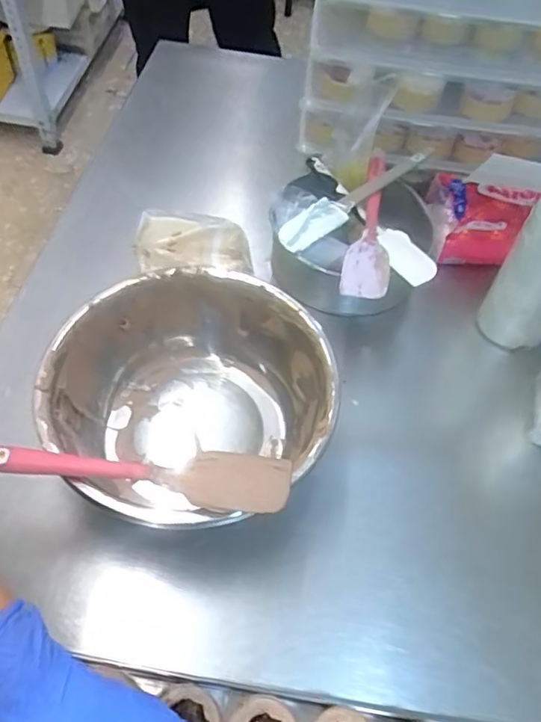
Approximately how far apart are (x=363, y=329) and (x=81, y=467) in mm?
388

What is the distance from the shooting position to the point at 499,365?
71.5 centimetres

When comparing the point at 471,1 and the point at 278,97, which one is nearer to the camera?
the point at 471,1

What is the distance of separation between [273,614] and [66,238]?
55.8cm

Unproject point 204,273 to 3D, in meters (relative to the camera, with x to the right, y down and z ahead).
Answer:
(-0.070, -0.094, 0.610)

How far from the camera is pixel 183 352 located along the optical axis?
65.4 cm

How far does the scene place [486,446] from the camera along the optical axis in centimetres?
66.3

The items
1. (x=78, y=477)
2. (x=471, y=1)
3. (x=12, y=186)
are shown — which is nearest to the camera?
(x=78, y=477)

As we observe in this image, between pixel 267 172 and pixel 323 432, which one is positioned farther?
pixel 267 172

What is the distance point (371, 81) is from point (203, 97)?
388 mm

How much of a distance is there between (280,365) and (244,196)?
32.5 centimetres

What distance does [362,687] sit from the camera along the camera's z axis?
0.48m

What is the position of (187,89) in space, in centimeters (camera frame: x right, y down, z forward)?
(-14.4, -47.2, 99.6)

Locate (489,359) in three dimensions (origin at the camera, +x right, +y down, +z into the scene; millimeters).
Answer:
(276, -2, 721)

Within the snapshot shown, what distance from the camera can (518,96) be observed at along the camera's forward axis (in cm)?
71.5

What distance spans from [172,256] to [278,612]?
41.2cm

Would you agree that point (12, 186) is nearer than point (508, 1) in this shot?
No

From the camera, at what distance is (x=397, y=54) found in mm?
707

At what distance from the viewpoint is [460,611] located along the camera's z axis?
0.54 metres

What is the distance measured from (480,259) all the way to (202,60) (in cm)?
62.6

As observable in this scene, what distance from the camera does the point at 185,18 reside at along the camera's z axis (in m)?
1.58

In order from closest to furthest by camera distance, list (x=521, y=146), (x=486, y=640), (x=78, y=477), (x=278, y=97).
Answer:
(x=78, y=477) → (x=486, y=640) → (x=521, y=146) → (x=278, y=97)

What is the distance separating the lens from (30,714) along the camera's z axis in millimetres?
285
